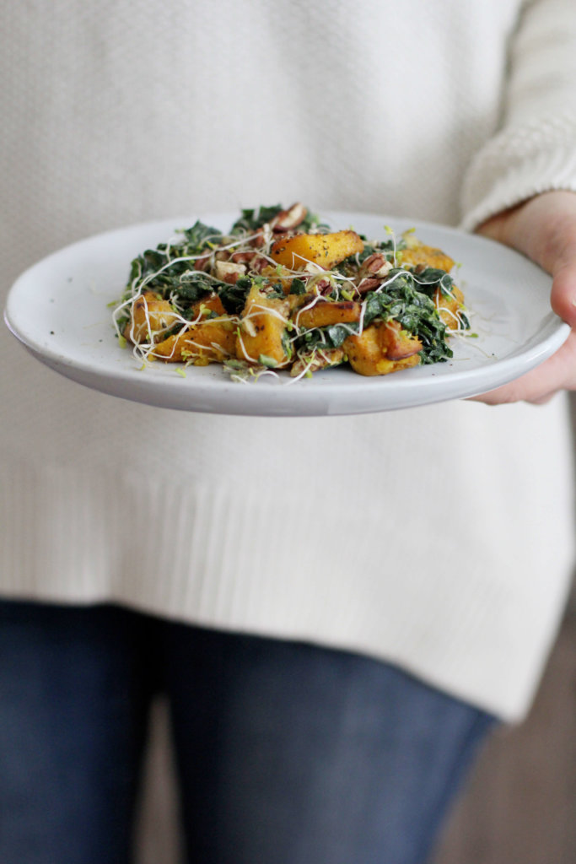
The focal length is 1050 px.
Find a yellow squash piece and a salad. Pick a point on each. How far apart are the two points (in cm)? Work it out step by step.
Yellow squash piece: at (316, 249), depth: about 49.7 cm
Salad: at (289, 299), depth: about 48.1 cm
Offset across the image: about 2.9 cm
Depth offset = 49.7 - 48.1 = 1.6 cm
Total distance = sqrt(offset across the image^2 + depth offset^2) = sqrt(2.9^2 + 1.6^2) = 3.3 cm
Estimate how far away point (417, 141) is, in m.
0.60
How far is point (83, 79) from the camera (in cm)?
56.9
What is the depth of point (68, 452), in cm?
64.2
